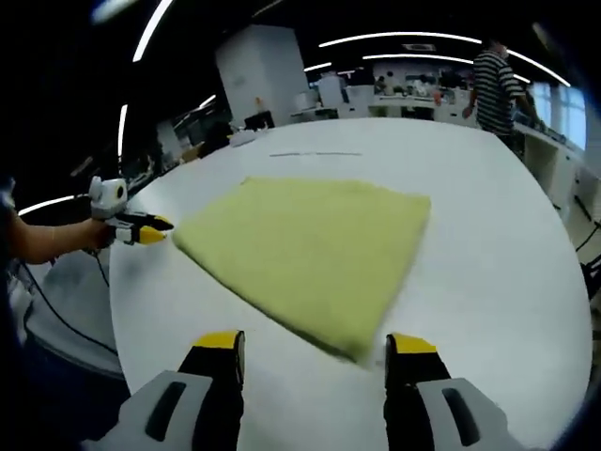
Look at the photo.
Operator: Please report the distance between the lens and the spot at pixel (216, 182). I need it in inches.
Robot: 19 in
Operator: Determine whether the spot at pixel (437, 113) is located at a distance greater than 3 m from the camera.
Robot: No
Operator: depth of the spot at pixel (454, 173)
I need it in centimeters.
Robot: 25 cm
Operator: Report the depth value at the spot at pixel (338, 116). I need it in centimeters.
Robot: 205 cm
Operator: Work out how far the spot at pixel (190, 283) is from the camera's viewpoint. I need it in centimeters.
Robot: 20 cm
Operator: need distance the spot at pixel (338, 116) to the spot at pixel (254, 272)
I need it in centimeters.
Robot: 243 cm
